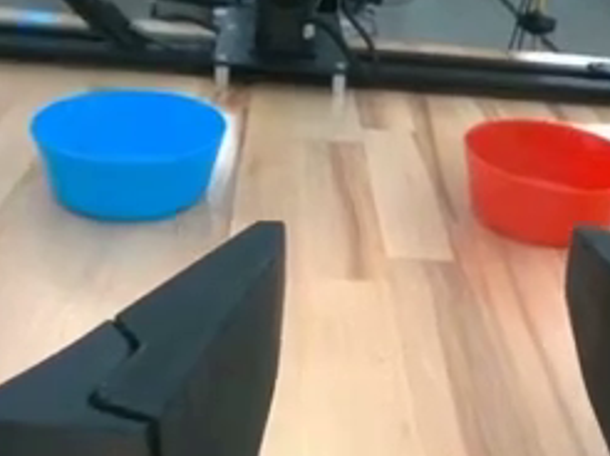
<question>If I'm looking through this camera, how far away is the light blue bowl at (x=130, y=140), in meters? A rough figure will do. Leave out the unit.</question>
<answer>0.55</answer>
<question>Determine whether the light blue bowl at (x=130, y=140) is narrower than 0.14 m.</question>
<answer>yes</answer>
